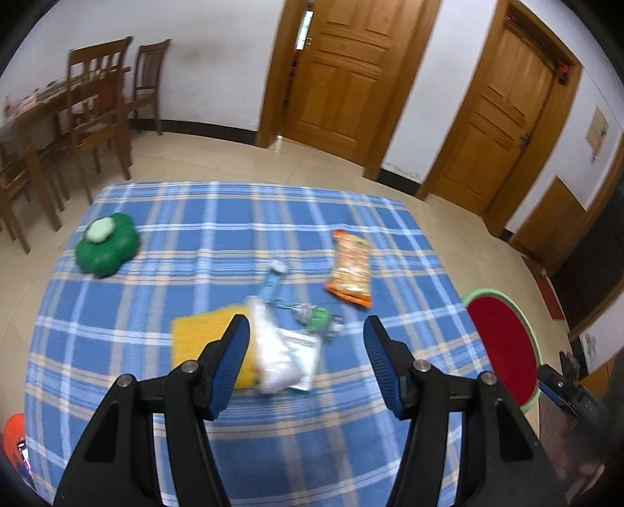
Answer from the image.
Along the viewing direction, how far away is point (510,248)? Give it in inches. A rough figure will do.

Depth: 69 inches.

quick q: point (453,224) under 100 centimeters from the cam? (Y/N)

N

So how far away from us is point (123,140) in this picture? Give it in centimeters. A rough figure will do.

Depth: 106 centimeters.

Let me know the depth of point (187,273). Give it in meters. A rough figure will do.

Depth: 0.24 meters.

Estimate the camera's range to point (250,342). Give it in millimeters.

Point (250,342) sits about 160 millimeters away.

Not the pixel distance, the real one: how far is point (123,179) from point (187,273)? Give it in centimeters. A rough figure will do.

About 155 centimeters, straight-line.

